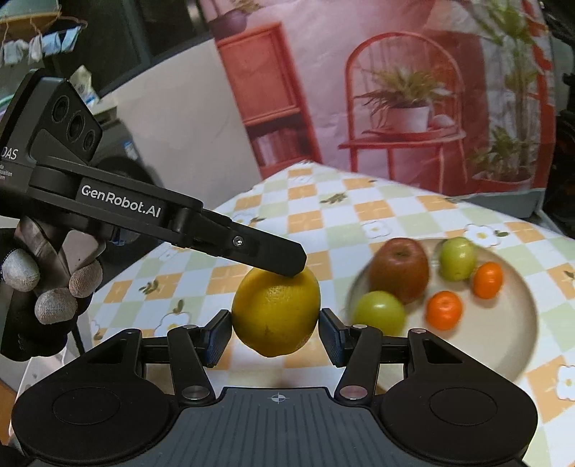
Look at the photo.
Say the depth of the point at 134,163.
106.7 cm.
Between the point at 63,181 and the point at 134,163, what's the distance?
120.1 cm.
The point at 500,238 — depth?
26.6 cm.
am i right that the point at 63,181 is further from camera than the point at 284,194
No.
